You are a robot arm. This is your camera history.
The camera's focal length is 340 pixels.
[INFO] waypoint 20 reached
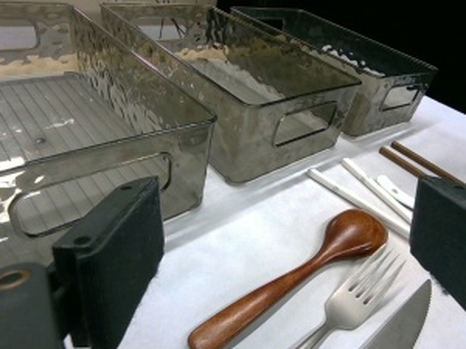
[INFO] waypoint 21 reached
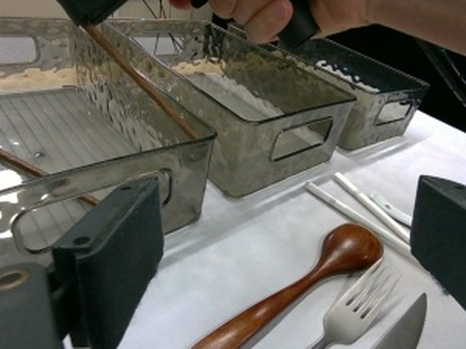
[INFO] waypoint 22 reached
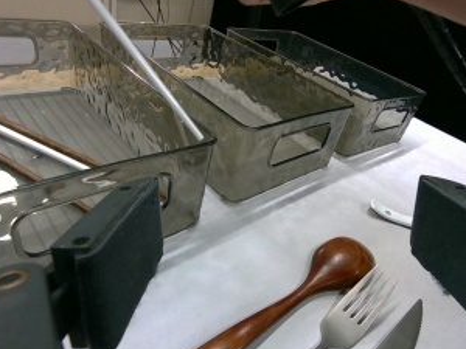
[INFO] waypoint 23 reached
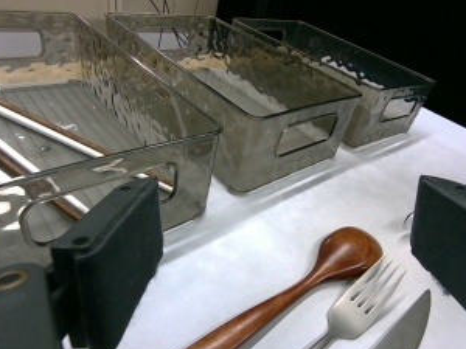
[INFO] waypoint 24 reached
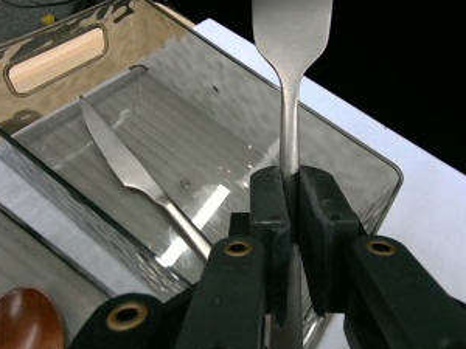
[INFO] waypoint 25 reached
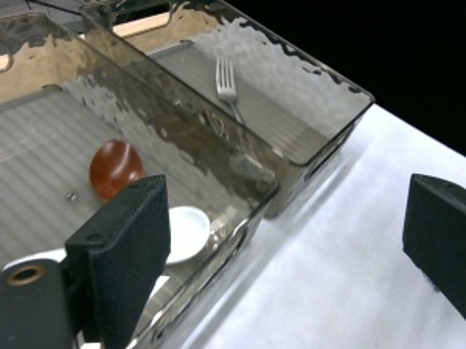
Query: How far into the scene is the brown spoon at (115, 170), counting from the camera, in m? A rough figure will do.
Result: 0.28 m
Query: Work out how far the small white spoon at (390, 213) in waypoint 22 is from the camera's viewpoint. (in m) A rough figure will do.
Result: 0.32 m
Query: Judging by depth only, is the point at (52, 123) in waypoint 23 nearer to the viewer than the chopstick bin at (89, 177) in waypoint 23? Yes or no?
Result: no
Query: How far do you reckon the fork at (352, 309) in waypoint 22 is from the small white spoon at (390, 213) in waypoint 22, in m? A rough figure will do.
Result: 0.13 m
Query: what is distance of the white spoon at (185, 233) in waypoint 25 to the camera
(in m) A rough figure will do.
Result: 0.25 m
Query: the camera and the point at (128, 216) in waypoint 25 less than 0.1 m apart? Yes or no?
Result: yes
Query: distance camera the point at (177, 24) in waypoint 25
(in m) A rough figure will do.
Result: 0.43 m
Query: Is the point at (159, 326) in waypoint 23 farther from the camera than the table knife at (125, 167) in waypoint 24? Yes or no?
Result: no
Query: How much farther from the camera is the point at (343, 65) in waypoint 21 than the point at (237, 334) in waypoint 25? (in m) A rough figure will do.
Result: 0.29 m
